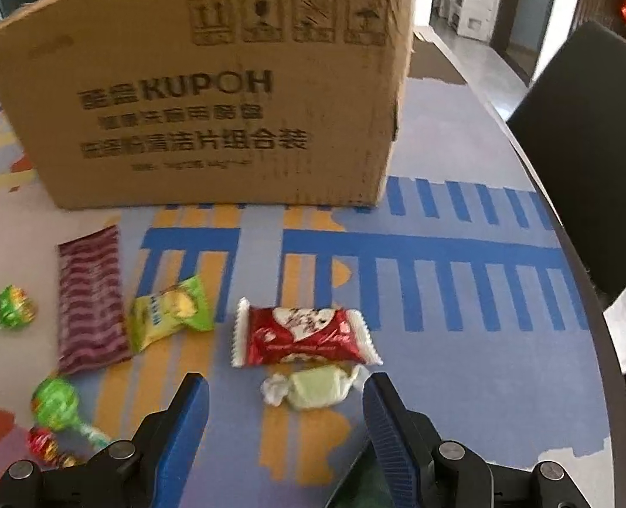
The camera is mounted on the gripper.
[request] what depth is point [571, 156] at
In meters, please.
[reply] Its depth is about 0.505 m.
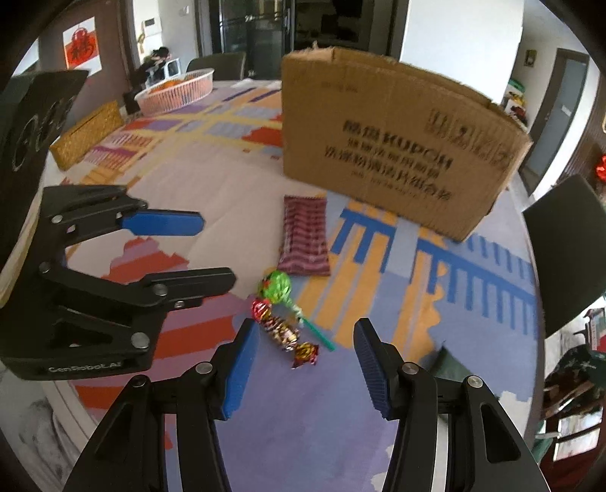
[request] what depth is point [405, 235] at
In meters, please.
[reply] Its depth is about 0.231 m.
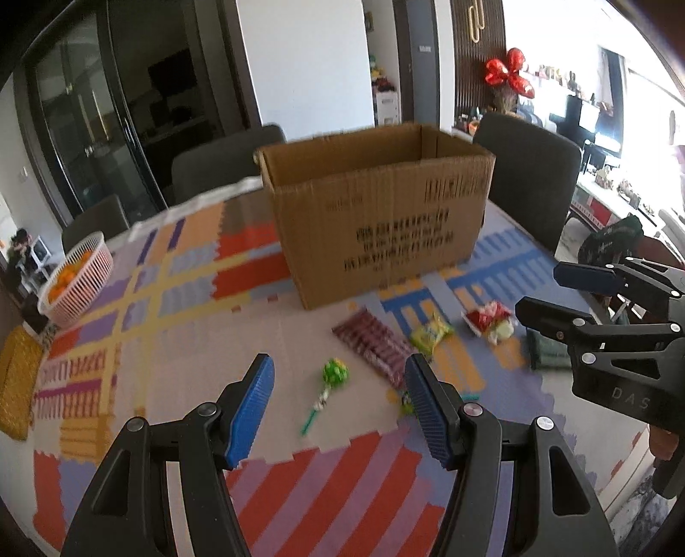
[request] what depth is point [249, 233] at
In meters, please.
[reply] Its depth is about 0.430 m.
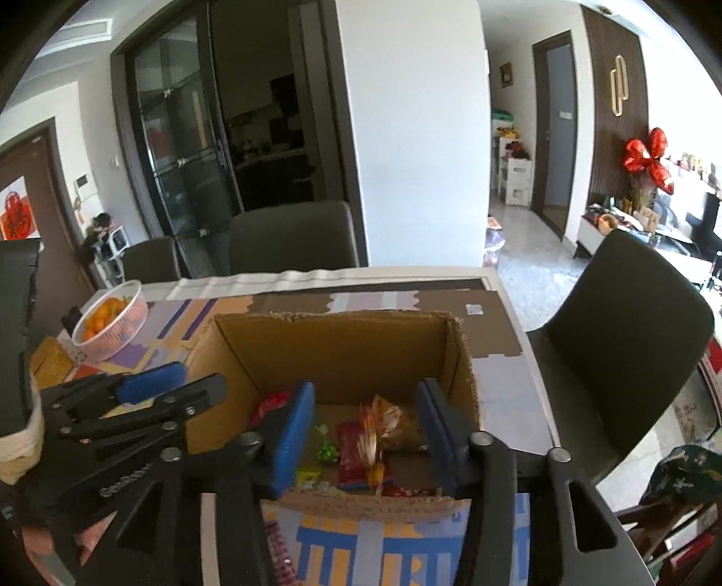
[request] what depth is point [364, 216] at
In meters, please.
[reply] Its depth is about 1.280 m.
